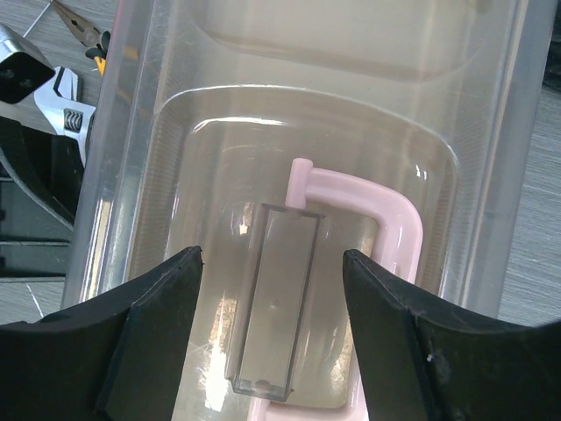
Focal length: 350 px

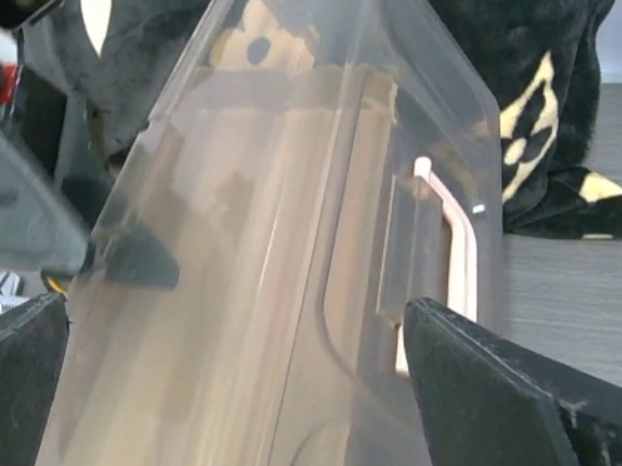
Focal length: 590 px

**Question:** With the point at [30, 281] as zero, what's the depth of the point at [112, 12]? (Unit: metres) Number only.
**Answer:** -0.084

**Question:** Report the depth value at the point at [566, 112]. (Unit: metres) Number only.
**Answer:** 0.577

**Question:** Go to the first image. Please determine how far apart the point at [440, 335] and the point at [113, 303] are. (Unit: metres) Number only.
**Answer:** 0.074

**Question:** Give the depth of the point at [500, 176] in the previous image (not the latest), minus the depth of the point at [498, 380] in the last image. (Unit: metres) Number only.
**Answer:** 0.111

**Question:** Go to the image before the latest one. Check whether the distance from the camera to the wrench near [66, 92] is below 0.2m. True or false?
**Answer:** False

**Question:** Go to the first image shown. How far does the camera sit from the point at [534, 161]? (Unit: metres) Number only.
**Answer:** 0.345

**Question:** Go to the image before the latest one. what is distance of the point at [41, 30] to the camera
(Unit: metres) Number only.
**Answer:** 0.361

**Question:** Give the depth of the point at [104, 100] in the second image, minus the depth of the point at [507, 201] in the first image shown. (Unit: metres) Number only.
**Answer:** 0.403

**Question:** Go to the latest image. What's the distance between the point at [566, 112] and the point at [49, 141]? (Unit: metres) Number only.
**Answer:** 0.476

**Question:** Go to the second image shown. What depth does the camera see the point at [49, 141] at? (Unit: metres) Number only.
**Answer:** 0.288

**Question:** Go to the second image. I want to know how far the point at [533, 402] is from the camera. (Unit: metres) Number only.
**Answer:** 0.087

